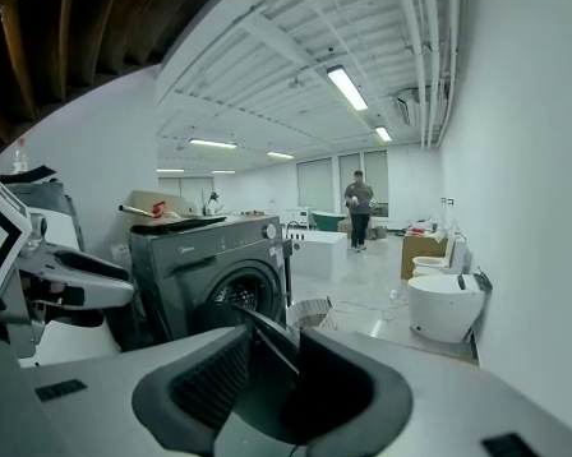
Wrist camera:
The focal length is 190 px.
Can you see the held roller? no
Tell me how far into the scene the machine at [215, 264] sits, measured from the camera. Write "can't see it" for anything that's not in the picture. 2.2 ft
How far is the spot at pixel [203, 112] from me, looking through this camera? 12.4 ft
What distance is the spot at pixel [210, 167] from the camera at? 19.3 ft
